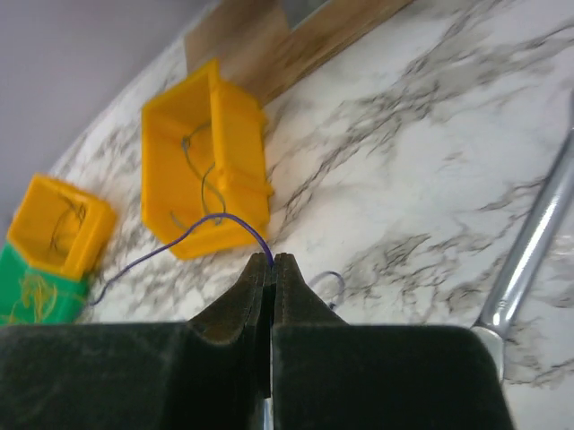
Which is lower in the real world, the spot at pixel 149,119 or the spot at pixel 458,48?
The spot at pixel 458,48 is lower.

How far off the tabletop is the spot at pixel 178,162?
It's 4.5 cm up.

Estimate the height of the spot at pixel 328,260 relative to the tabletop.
Its height is 0.0 cm.

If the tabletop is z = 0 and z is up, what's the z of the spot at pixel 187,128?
It's 3.9 cm up.

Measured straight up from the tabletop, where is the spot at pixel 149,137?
It's 8.5 cm up.

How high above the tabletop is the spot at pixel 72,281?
Its height is 3.3 cm.

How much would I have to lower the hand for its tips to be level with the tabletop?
The tips are 16.4 cm up.

